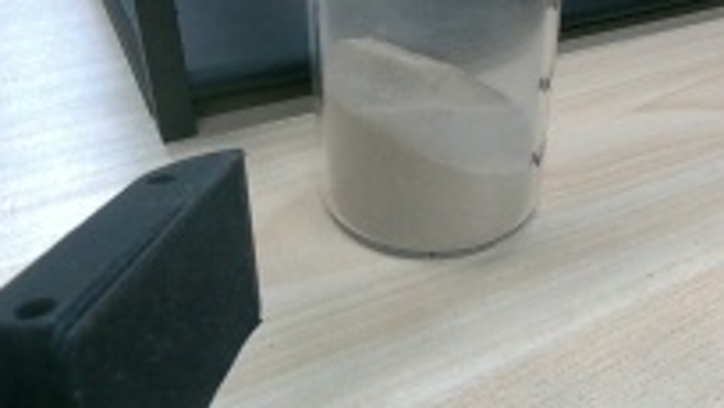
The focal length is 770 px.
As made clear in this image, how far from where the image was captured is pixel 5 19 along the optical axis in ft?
1.014

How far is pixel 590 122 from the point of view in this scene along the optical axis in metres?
0.241

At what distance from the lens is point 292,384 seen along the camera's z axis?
166 mm

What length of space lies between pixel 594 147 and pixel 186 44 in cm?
13.8

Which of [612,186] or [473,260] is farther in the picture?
[612,186]

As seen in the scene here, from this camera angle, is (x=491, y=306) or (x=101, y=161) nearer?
(x=491, y=306)

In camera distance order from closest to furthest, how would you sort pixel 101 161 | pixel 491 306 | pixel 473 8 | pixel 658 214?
pixel 473 8
pixel 491 306
pixel 658 214
pixel 101 161

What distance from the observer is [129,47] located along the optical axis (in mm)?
265

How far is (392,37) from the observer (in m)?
0.159

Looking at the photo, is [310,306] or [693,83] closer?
[310,306]

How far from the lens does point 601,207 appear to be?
0.206 metres

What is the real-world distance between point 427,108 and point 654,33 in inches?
6.58

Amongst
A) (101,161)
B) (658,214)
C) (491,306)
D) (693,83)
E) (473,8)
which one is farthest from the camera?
(693,83)

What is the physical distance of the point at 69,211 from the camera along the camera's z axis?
216 mm

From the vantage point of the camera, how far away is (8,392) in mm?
69

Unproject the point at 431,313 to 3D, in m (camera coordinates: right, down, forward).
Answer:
(0.016, 0.025, 0.179)

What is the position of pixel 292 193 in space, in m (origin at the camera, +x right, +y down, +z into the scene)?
(-0.017, -0.003, 0.216)

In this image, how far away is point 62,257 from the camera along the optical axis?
0.077 m

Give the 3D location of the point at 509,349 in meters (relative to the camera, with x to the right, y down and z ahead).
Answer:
(0.032, 0.032, 0.168)

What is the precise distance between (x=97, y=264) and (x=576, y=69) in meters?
0.225

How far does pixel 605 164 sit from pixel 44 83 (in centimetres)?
18.1

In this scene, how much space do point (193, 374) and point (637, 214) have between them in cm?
14.8
